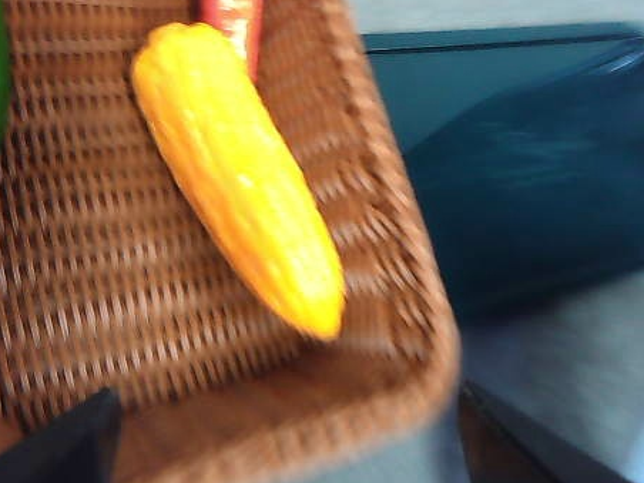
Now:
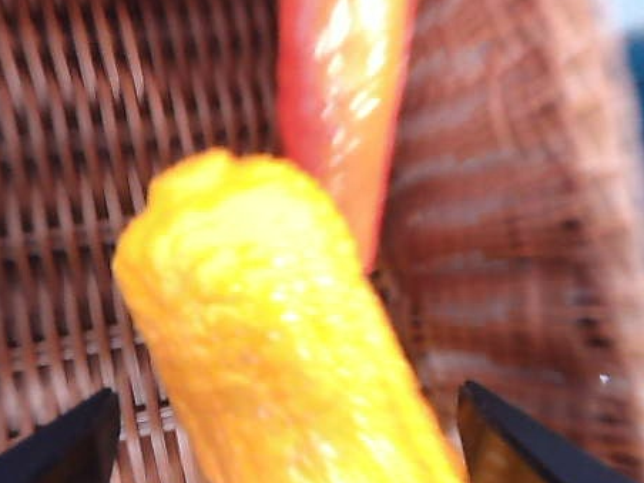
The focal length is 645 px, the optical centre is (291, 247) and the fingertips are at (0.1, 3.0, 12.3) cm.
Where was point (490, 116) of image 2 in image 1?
[297, 27]
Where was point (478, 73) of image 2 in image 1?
[291, 10]
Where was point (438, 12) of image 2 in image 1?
out of view
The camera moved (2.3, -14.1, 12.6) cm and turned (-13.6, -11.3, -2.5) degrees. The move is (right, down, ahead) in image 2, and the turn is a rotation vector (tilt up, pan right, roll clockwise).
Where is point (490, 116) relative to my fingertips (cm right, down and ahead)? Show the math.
Match in image 1: (297, 27)
Lens distortion: small
With the camera's turn undone = (297, 27) rotated by (13.6, 11.3, 2.5) degrees = (450, -168)
Parallax in y = -168 - 116 = -284 px
Pixels from centre = -168 - 247 = -415 px
Depth = (focal length * move down - pixels from centre * move ahead) / parallax = (645 * (-14.1) - (-415) * 12.6) / (-284) = (-9094.5 - (-5229)) / (-284) = -3865.5 / (-284) = 13.6 cm
Right of the camera = (x - centre x) * depth / focal length = (490 - 291) * 13.6 / 645 = 4.2 cm
Down from the camera = (y - centre y) * depth / focal length = (116 - 247) * 13.6 / 645 = -2.8 cm
From the fingertips = (right, down, depth) - fingertips = (4.2, -2.8, 13.6) - (0.1, 3.0, 12.3) = (4.1, -5.8, 1.3) cm
Between the fingers? no
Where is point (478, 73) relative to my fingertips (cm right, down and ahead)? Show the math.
Match in image 1: (291, 10)
Lens distortion: small
With the camera's turn undone = (291, 10) rotated by (13.6, 11.3, 2.5) degrees = (445, -190)
Parallax in y = -190 - 73 = -263 px
Pixels from centre = -190 - 247 = -437 px
Depth = (focal length * move down - pixels from centre * move ahead) / parallax = (645 * (-14.1) - (-437) * 12.6) / (-263) = (-9094.5 - (-5506.2)) / (-263) = -3588.3 / (-263) = 13.6 cm
Right of the camera = (x - centre x) * depth / focal length = (478 - 291) * 13.6 / 645 = 3.9 cm
Down from the camera = (y - centre y) * depth / focal length = (73 - 247) * 13.6 / 645 = -3.7 cm
From the fingertips = (right, down, depth) - fingertips = (3.9, -3.7, 13.6) - (0.1, 3.0, 12.3) = (3.8, -6.7, 1.3) cm
Between the fingers? no
